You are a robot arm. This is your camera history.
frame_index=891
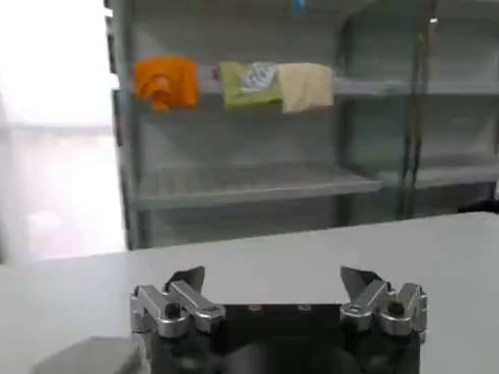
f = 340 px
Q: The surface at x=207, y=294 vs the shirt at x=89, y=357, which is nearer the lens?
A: The shirt at x=89, y=357
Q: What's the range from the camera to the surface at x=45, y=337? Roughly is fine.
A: 14 inches
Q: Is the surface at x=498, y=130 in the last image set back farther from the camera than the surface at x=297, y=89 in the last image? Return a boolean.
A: True
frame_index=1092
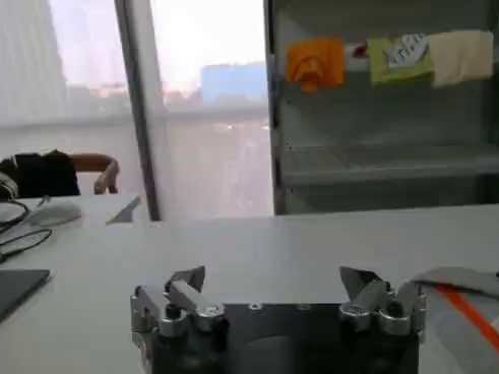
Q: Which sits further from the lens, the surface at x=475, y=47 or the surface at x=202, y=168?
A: The surface at x=202, y=168
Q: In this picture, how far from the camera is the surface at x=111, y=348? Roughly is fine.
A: 13 inches
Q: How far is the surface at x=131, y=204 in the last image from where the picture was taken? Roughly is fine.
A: 31 inches
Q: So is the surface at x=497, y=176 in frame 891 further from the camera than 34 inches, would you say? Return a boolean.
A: True
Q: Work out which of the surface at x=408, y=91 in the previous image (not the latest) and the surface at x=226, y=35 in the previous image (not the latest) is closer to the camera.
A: The surface at x=408, y=91 in the previous image (not the latest)
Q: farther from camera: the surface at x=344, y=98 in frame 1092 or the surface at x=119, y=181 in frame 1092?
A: The surface at x=119, y=181 in frame 1092
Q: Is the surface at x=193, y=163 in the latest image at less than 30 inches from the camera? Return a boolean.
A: False
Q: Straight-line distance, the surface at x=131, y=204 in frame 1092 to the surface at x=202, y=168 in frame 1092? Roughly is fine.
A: 40 inches
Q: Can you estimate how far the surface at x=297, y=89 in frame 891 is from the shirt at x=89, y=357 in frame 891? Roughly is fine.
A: 38 inches
